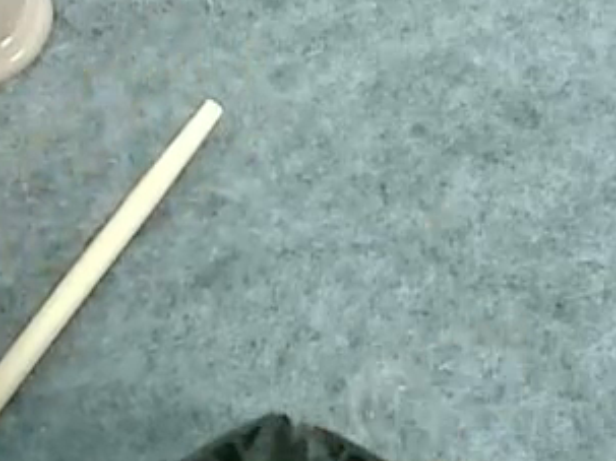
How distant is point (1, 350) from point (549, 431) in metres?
0.110

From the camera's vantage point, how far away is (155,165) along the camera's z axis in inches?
7.77

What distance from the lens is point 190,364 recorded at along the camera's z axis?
180mm

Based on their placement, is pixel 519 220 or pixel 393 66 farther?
pixel 393 66

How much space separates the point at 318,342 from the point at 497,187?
49 mm

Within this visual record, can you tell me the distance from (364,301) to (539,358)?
1.40 inches

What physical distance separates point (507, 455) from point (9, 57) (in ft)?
0.477

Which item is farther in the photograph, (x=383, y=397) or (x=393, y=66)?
(x=393, y=66)

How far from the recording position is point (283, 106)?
205 millimetres

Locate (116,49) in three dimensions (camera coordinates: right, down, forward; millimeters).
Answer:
(-45, -43, 221)

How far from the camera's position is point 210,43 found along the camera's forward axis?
21.7 centimetres

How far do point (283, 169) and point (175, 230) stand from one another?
0.086 ft

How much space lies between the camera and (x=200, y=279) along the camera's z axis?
189 millimetres

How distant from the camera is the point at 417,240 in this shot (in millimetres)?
185

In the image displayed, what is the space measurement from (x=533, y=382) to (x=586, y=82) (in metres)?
0.069

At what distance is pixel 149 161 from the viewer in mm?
204

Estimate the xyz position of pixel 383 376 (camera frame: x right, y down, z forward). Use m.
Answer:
(0.014, 0.028, 0.173)

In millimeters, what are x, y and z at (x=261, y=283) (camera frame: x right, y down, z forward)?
(-9, 11, 186)

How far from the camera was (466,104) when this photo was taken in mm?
198

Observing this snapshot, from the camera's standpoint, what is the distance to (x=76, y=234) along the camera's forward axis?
0.199 metres

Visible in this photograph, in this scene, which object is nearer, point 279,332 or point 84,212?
point 279,332
